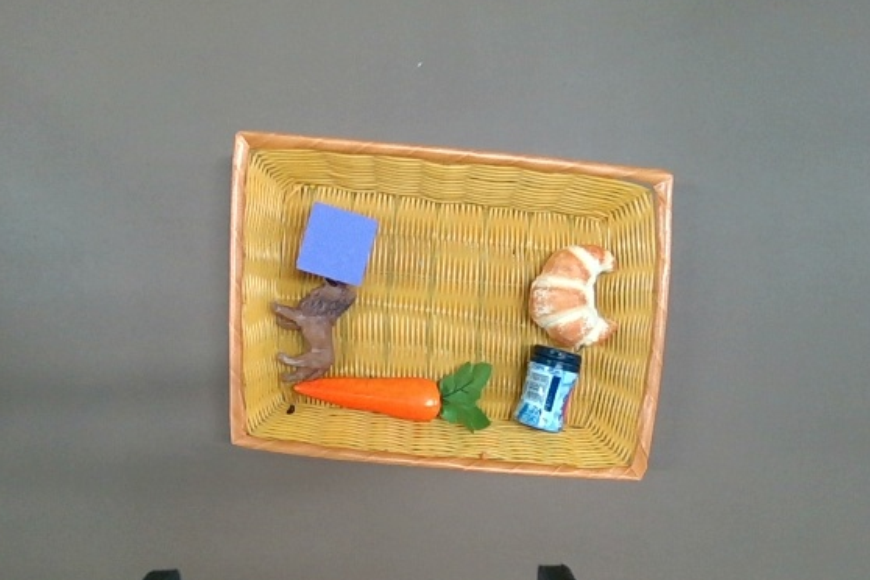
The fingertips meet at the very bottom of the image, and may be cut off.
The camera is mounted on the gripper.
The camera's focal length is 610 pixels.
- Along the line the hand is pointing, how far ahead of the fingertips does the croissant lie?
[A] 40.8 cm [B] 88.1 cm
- A
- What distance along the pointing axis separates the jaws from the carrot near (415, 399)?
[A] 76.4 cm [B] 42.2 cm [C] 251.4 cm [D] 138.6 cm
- B
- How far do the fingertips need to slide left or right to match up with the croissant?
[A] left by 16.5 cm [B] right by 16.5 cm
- B
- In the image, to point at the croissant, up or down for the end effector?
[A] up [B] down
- A
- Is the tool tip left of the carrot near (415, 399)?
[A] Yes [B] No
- A
